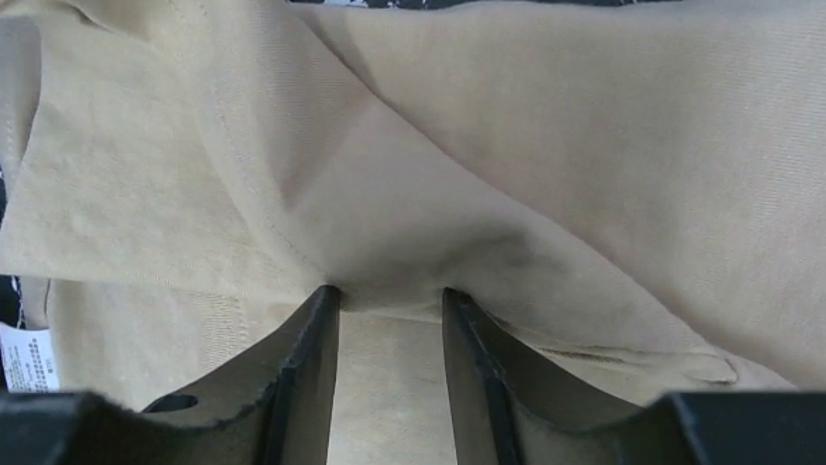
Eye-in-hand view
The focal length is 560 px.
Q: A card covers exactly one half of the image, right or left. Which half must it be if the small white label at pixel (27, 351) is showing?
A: right
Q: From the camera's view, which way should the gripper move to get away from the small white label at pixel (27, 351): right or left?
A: right
